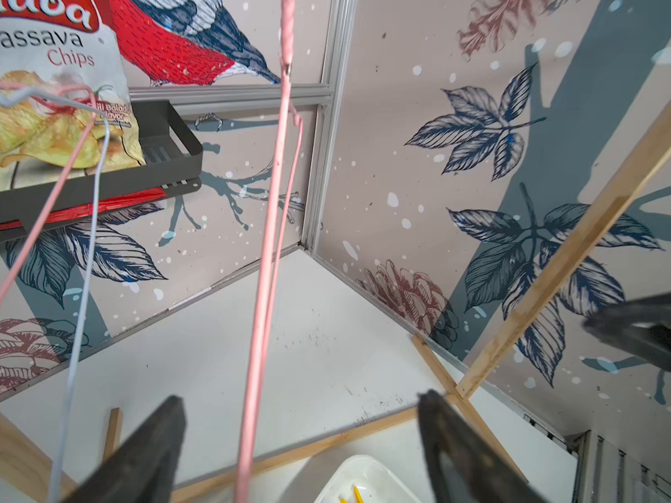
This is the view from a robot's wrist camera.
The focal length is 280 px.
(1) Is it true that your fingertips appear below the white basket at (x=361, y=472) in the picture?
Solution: no
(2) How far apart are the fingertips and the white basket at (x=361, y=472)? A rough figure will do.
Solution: ~417 millimetres
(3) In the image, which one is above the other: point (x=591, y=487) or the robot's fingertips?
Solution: the robot's fingertips
